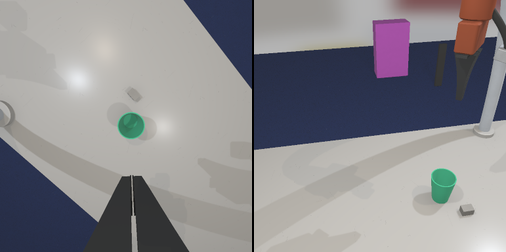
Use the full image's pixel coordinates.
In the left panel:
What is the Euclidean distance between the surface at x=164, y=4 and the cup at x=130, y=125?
386mm
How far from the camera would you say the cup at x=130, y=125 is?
477mm
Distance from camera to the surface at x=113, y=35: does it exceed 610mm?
Nope
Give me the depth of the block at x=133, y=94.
440mm
